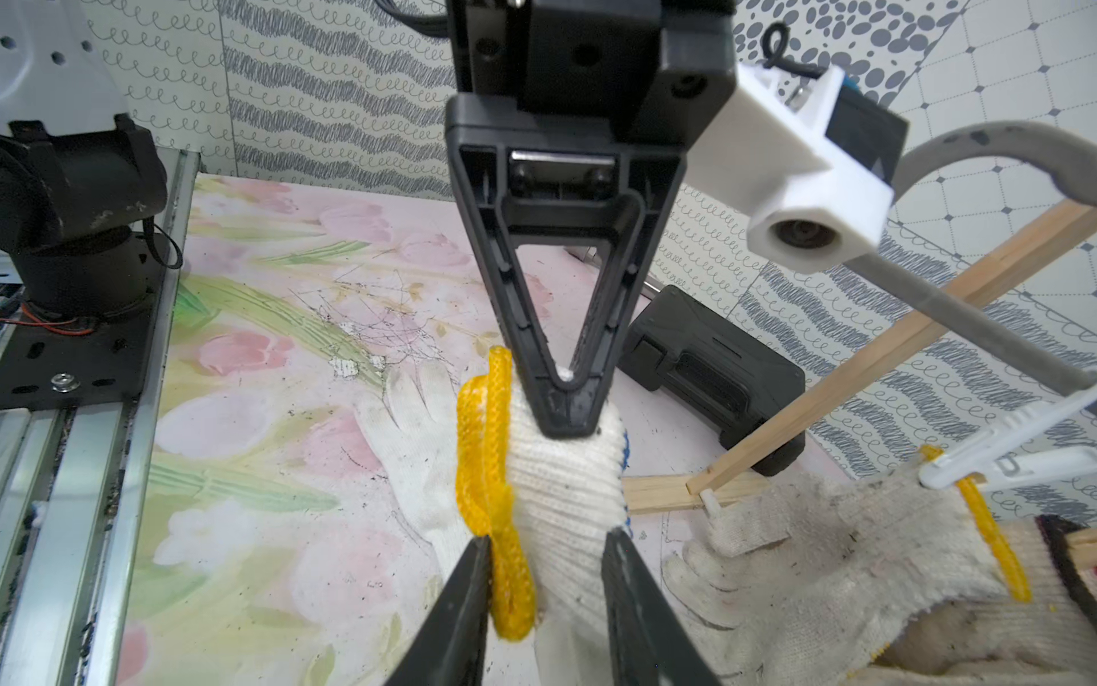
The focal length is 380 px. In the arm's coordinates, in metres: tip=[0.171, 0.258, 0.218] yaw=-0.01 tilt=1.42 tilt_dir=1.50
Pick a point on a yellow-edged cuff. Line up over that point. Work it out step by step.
Yellow-edged cuff: pixel (492, 475)
Where the gripper would land: (545, 554)
Offset right in the image ≈ -0.017 m
Offset up in the image ≈ 0.011 m
Image right, in the arm's axes = (cos(yaw), sin(yaw)) = (cos(-0.01), sin(-0.01)) = (1.000, -0.010)
Image up, in the arm's axes = (-sin(yaw), cos(yaw)) = (0.010, 1.000)
Move = offset right × image right + offset up × image up = -0.017 × (1.000, -0.010) + 0.011 × (0.010, 1.000) = (-0.017, 0.011) m
Target = tip + move = (0.171, 0.258) + (-0.017, 0.011) = (0.154, 0.269) m
Length of the move = √((-0.017)² + 0.011²) = 0.02025 m
Lined up already (within 0.02 m)? 0.02025 ≥ 0.02, so no
